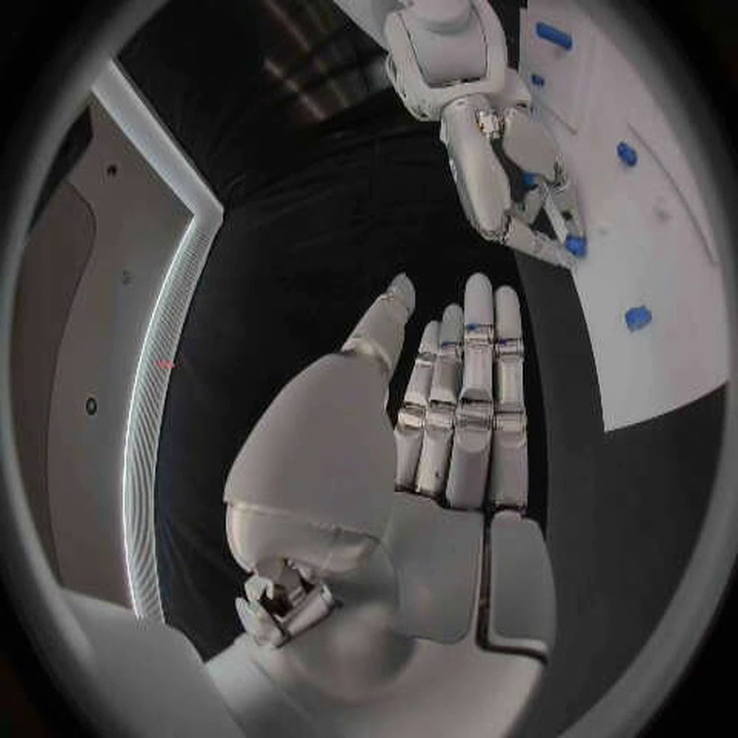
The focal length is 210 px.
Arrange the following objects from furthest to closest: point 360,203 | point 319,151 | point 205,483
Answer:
point 319,151, point 360,203, point 205,483

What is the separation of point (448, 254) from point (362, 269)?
32.6cm

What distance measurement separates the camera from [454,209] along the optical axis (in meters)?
0.75

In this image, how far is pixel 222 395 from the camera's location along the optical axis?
2.441 feet

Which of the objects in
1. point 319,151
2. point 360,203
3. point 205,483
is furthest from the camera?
point 319,151

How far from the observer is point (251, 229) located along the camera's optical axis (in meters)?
1.08

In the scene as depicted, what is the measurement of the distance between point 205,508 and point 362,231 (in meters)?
1.15

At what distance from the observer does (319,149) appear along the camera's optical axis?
1169 millimetres

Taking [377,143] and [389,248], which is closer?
[389,248]

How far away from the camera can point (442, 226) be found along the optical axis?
0.73 m

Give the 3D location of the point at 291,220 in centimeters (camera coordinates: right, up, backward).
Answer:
(-43.8, 65.8, -99.4)

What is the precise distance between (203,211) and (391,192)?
1.32m

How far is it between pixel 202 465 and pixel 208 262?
1.10 metres

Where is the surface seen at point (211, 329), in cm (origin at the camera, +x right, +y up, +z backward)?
(-81.8, 16.2, -88.0)

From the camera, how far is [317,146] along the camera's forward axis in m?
1.18

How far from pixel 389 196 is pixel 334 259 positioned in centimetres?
38.6

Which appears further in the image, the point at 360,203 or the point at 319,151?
the point at 319,151

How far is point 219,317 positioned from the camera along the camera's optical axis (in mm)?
893

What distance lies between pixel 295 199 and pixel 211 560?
1.54m

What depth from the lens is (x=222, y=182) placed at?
1125 millimetres

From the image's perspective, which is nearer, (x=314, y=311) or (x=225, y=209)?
(x=314, y=311)

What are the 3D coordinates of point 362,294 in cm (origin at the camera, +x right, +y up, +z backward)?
(-3.1, 21.5, -72.6)

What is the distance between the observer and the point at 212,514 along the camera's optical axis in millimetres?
600
